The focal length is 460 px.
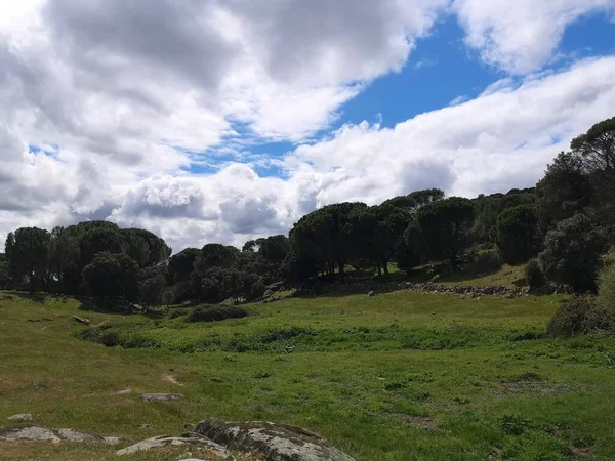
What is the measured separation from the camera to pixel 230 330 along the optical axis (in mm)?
40094

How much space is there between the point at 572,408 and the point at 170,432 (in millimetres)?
14197

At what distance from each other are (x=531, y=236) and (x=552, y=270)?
2024 centimetres

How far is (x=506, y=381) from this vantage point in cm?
2166

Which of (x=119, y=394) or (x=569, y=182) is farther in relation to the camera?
(x=569, y=182)

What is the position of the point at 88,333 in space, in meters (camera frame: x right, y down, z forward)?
(-21.49, 10.12, 45.12)

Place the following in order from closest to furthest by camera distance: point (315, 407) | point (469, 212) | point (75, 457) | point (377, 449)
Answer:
point (75, 457)
point (377, 449)
point (315, 407)
point (469, 212)

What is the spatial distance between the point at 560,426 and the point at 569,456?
230cm

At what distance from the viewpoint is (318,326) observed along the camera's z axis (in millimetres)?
39281

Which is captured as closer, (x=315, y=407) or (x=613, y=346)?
(x=315, y=407)

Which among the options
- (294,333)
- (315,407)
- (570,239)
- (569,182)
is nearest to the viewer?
(315,407)

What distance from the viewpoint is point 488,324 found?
35.1 metres

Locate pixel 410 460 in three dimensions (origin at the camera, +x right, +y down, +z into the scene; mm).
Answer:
(2835, 6334, 12648)

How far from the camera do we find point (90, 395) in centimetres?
1917

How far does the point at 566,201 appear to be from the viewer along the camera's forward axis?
62.6 meters

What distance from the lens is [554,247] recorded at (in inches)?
1786

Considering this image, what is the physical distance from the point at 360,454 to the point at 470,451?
3.52 metres

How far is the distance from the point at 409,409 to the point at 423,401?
5.85 ft

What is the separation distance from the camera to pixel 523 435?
14.6m

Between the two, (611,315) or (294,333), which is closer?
(611,315)

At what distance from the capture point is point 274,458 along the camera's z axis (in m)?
8.72

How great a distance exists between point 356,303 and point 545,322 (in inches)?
1257

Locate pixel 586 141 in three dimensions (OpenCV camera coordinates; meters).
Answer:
(40.30, -12.79, 66.31)
